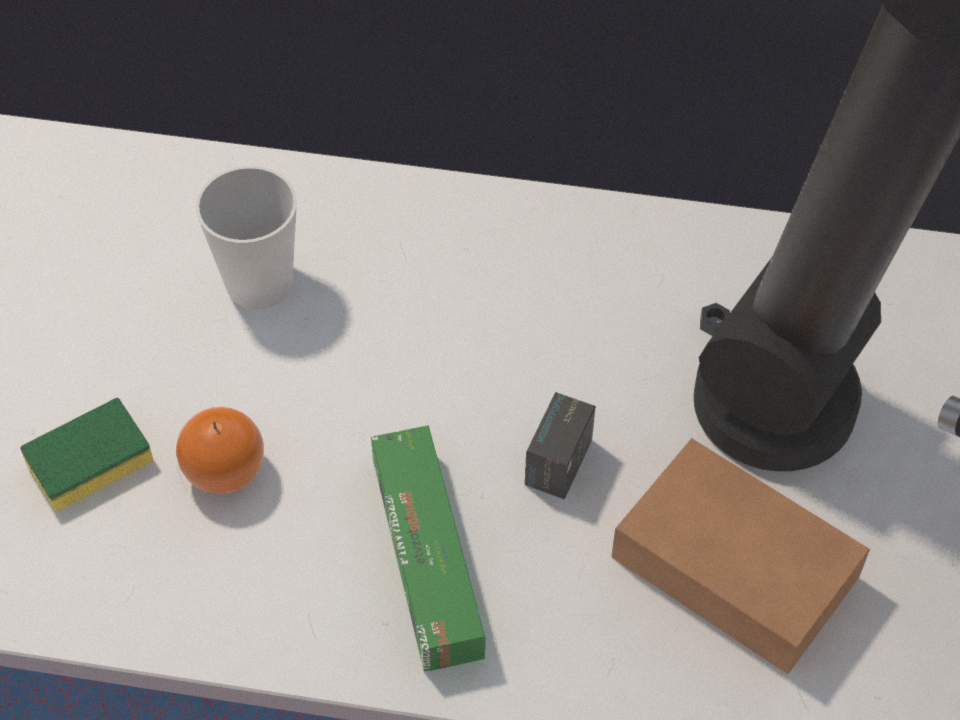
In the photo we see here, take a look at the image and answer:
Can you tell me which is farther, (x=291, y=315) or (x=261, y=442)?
(x=291, y=315)

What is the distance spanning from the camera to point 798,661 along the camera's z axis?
4.538 feet

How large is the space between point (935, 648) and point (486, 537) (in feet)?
1.234

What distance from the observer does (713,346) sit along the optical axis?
1413 millimetres

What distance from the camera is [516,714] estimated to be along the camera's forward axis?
1356 mm

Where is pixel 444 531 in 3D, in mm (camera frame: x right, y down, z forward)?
(-29, 140, 1406)

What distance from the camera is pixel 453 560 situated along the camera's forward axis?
139.0 centimetres

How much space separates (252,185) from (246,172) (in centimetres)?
1.6

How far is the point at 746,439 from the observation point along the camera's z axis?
4.805 ft

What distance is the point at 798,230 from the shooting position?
129.4 cm

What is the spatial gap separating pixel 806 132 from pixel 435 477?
0.696m

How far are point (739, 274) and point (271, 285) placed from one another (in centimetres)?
43.5

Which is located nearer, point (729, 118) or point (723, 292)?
point (723, 292)

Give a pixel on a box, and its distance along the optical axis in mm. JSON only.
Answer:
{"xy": [559, 445], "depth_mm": 1437}

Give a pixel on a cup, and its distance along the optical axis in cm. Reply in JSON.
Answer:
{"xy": [246, 217], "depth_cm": 157.9}

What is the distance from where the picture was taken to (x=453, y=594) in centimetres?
137.2

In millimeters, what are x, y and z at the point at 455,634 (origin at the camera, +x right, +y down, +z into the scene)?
(-19, 215, 1352)

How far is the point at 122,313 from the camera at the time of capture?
5.196ft

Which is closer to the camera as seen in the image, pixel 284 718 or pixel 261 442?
pixel 261 442
